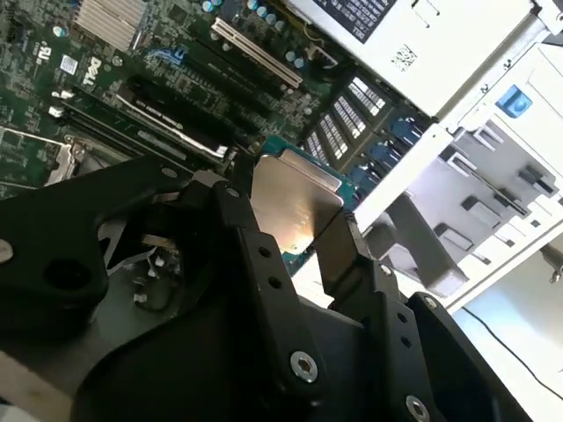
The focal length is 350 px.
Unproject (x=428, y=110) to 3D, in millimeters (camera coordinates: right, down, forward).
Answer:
(82, -55, 191)

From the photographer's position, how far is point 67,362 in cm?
5.7

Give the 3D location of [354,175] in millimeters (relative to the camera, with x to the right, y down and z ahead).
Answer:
(51, -25, 245)

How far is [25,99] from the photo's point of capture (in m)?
0.314

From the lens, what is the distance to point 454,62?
0.176 meters

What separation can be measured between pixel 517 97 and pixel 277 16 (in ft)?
0.625

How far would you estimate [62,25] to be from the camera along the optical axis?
0.930 feet

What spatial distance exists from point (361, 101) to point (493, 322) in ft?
1.930

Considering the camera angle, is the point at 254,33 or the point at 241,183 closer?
the point at 241,183

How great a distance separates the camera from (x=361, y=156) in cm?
24.3

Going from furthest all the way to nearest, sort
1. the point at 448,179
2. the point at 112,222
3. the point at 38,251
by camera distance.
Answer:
the point at 448,179 > the point at 112,222 > the point at 38,251

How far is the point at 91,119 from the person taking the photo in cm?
32.4

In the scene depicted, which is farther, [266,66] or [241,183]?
[266,66]

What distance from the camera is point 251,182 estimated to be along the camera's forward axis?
12.8 cm

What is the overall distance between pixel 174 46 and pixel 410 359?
0.999ft

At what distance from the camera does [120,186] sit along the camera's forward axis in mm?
90

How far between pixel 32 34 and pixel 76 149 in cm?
10.0

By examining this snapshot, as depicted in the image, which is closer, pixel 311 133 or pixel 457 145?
pixel 311 133

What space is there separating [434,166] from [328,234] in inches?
11.69

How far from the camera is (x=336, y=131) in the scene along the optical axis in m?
0.289

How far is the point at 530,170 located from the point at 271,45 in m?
0.330

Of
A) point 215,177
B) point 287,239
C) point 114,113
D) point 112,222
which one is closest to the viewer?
point 112,222

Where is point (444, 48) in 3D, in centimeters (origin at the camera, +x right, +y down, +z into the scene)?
(8.2, -8.1, 17.2)
